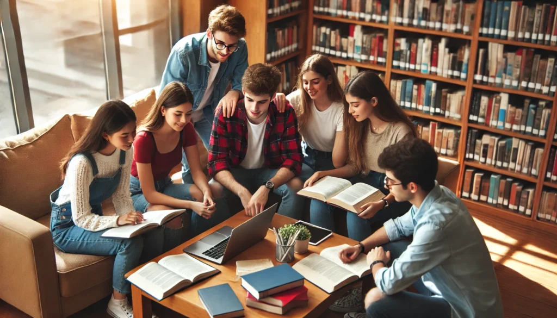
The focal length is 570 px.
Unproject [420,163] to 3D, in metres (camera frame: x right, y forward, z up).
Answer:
(0.53, 2.12, -0.02)

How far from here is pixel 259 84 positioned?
2.85 meters

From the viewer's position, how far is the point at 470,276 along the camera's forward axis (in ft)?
6.97

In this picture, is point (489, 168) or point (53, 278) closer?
point (53, 278)

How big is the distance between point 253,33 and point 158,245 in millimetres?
2038

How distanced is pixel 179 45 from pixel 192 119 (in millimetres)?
482

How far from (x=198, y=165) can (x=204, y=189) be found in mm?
160

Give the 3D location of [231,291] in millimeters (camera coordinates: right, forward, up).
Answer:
(-184, 2240, -518)

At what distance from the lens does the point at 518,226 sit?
13.1 feet

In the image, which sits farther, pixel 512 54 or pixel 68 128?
pixel 512 54

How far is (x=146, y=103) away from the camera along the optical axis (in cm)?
350

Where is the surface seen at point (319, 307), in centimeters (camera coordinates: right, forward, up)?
(16, 222, -58)

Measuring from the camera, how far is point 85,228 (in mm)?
2602

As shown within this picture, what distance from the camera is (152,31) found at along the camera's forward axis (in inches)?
166

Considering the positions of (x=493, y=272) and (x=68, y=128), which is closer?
(x=493, y=272)

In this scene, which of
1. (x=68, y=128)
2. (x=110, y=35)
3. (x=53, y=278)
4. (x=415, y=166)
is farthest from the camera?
(x=110, y=35)

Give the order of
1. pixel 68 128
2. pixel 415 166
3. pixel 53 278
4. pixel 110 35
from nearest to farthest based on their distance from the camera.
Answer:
1. pixel 415 166
2. pixel 53 278
3. pixel 68 128
4. pixel 110 35

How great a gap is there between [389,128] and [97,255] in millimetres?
1622

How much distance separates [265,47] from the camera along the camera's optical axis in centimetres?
427

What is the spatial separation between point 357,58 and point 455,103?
854 millimetres

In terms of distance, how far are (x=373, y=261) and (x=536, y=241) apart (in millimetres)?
1961

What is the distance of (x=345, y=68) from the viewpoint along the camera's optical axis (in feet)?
15.1

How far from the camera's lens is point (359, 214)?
2785 mm
